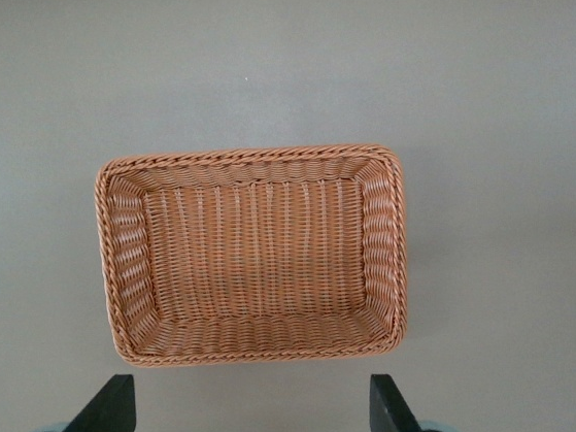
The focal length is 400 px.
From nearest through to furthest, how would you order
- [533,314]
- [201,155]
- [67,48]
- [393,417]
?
[393,417] → [201,155] → [67,48] → [533,314]

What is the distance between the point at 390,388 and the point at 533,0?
0.551 metres

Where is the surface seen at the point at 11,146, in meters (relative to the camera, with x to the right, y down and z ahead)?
(-0.345, -0.086, 0.490)

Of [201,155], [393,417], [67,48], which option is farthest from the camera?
[67,48]

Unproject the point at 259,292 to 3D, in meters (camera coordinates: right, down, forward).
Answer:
(-0.037, 0.098, 0.510)

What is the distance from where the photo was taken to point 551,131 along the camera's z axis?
0.511 metres

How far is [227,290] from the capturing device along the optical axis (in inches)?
20.02

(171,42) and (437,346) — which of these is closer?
(171,42)

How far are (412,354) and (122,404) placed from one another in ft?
1.528

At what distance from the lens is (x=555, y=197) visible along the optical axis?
517mm

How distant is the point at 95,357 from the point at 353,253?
366 millimetres

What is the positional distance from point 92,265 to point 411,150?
1.418 feet

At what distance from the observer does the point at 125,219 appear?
46.6 centimetres

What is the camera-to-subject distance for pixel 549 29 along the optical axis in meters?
0.502

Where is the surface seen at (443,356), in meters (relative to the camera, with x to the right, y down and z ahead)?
(0.207, 0.187, 0.527)

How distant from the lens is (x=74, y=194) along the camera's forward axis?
49.7 cm

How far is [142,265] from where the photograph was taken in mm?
489

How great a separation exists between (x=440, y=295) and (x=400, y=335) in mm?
100

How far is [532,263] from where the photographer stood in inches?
20.58

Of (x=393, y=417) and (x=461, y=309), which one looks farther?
(x=461, y=309)

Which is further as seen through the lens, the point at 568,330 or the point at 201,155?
the point at 568,330

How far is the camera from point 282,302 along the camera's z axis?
1.681 ft

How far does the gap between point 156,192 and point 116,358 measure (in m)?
0.227
